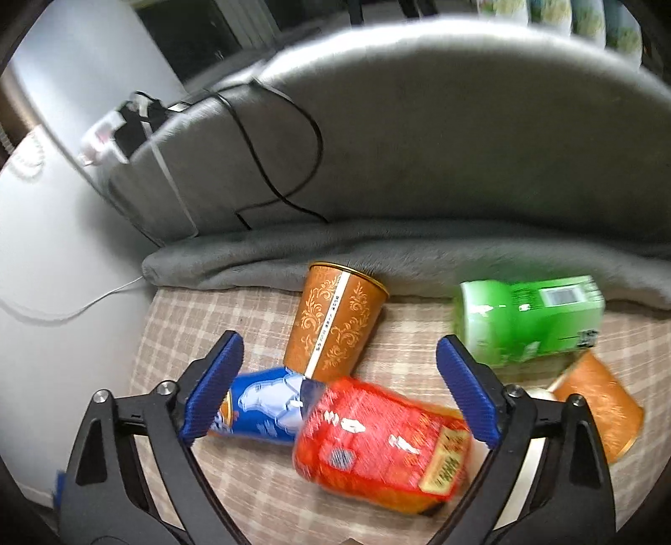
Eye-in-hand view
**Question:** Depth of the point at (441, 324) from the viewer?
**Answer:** 20.8 centimetres

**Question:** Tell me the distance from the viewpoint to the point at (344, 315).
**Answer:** 18.0 centimetres

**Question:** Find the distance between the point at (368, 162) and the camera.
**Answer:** 16.8 centimetres

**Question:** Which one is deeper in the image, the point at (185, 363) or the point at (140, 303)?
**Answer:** The point at (140, 303)

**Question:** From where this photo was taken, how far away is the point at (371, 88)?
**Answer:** 11.9 centimetres

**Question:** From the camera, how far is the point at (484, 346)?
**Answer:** 13.5 centimetres

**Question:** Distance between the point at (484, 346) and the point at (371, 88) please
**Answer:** 16.5 centimetres

